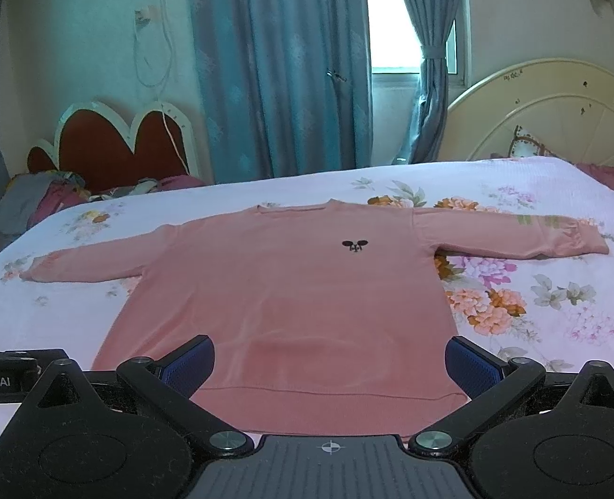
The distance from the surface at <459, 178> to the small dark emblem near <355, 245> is 41.9 centimeters.
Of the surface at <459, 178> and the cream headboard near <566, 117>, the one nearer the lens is the surface at <459, 178>.
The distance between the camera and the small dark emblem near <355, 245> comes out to 63.1 centimeters.
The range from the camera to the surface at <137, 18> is 150.7 centimeters.
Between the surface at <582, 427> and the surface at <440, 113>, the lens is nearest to the surface at <582, 427>.
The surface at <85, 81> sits 169.3 centimeters from the camera.
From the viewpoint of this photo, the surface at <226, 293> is 54.3 centimeters away.
